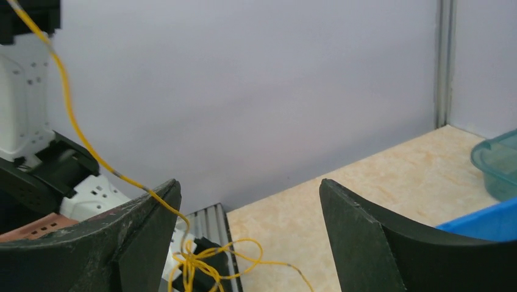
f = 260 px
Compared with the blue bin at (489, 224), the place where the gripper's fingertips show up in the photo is higher.
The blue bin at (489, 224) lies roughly 16.8 inches from the fingertips.
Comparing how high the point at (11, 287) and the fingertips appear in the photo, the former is lower.
